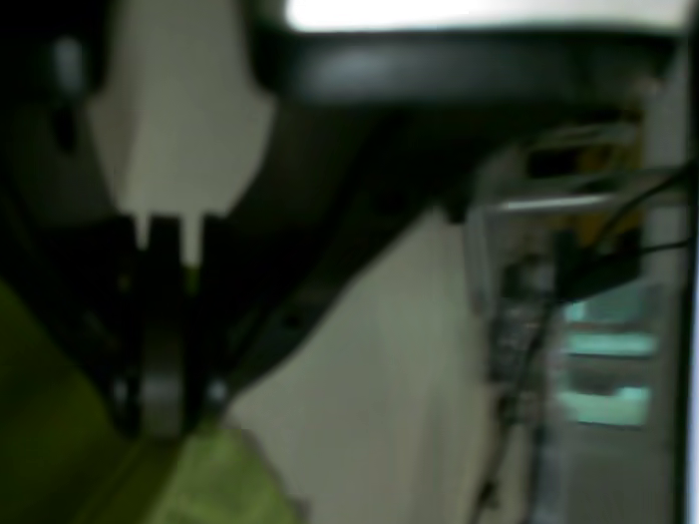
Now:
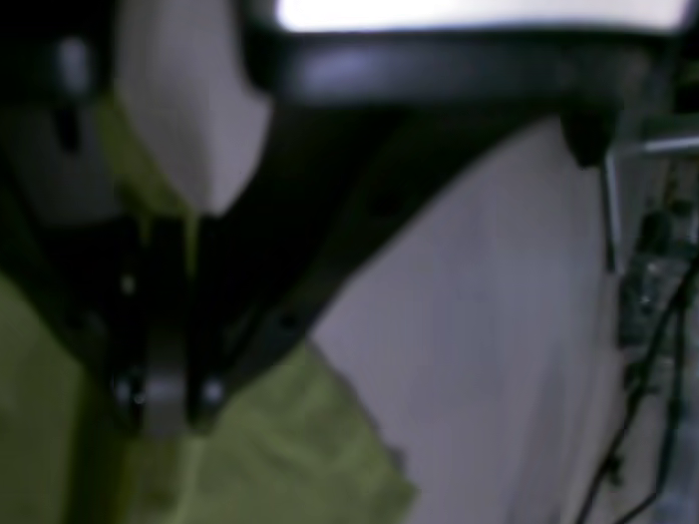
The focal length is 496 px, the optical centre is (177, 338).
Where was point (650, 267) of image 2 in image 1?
[511, 312]
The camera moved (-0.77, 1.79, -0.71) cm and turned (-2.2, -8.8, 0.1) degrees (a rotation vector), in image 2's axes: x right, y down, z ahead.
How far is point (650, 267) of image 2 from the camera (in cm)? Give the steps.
Same point in image 1: (511, 312)
Lens distortion: too large to triangulate
Depth by eye ≈ 60.3 cm
